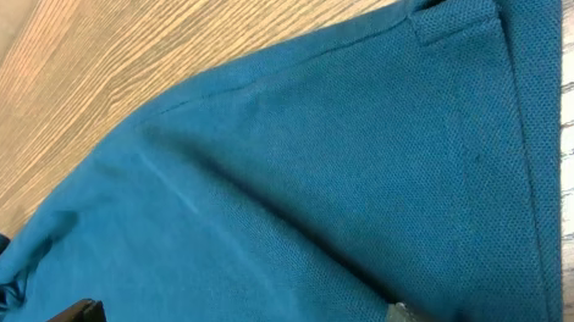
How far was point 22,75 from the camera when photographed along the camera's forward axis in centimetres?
39.1

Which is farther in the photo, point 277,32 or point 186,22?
point 186,22

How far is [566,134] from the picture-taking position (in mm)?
130

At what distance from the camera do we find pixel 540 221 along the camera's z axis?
0.424 ft

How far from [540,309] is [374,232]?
0.06 meters

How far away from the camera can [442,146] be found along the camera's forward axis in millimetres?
146

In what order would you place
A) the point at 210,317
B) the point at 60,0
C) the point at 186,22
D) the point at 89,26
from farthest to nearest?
the point at 60,0 → the point at 89,26 → the point at 186,22 → the point at 210,317

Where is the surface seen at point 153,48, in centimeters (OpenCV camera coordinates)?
(-8.9, -7.5, 25.7)

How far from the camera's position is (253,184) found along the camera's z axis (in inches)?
7.62

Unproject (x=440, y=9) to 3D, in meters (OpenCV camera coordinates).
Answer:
(0.052, -0.052, 0.143)

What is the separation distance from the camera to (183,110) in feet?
0.71

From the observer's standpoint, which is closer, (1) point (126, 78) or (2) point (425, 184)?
(2) point (425, 184)

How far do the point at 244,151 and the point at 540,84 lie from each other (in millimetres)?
121

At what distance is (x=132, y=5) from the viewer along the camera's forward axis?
0.900ft

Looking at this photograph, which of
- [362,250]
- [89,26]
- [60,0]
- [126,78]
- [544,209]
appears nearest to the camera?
[544,209]

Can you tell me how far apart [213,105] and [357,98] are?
8.0 cm

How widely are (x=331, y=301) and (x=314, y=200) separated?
44mm

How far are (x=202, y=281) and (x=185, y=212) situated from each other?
4.0 cm

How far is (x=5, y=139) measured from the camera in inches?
16.19

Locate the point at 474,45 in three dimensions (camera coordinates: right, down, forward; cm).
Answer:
(6.2, -3.8, 14.0)

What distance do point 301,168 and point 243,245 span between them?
0.141 feet

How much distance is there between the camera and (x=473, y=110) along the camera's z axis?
14.1 centimetres

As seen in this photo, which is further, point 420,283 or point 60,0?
point 60,0
